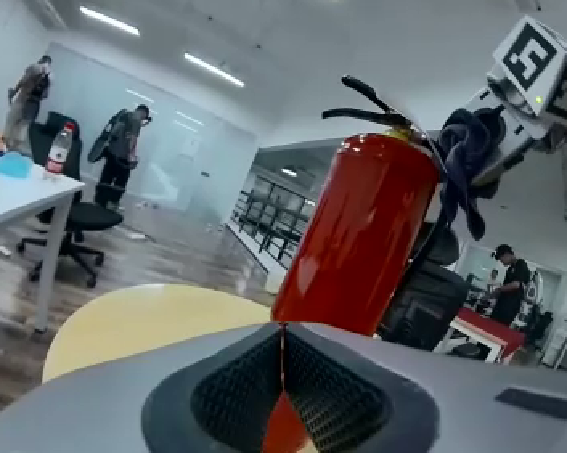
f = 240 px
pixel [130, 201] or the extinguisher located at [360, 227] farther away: pixel [130, 201]
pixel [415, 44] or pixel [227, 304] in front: pixel [227, 304]
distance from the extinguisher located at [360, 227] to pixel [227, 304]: 0.5m
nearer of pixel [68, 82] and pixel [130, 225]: pixel [130, 225]
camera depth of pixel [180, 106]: 4.8m
